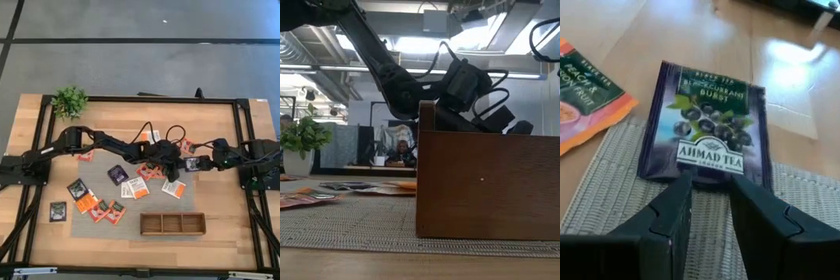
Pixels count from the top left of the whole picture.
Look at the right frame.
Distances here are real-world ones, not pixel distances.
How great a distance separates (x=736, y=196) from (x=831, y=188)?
6.7 cm

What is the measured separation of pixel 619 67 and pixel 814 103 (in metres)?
0.134

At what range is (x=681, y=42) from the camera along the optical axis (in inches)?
7.20

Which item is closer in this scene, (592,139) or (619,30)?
(592,139)

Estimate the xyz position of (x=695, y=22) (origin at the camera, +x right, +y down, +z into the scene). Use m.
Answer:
(-0.004, -0.097, 0.208)

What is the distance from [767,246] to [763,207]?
1.1 cm

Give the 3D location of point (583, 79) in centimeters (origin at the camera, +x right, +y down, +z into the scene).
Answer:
(-6.3, -3.2, 13.2)

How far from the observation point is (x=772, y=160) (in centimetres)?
13.6

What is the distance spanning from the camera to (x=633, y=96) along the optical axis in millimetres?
137

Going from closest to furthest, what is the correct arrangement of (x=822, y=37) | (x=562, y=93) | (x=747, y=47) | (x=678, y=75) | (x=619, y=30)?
(x=562, y=93)
(x=678, y=75)
(x=619, y=30)
(x=747, y=47)
(x=822, y=37)

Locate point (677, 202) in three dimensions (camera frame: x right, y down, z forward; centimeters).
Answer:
(-0.7, 1.9, 7.7)

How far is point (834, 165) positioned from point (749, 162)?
5.9 cm

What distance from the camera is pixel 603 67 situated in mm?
145

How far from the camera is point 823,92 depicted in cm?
19.3

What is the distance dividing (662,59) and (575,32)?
5.8cm

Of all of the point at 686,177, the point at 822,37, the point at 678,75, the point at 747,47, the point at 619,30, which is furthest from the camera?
the point at 822,37

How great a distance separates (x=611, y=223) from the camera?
0.093 m

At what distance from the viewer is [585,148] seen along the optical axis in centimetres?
10.9

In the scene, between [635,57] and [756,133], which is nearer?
[756,133]

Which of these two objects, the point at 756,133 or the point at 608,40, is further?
the point at 608,40

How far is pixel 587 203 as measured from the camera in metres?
0.095

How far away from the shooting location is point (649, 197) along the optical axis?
104mm

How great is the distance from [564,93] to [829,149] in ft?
0.500
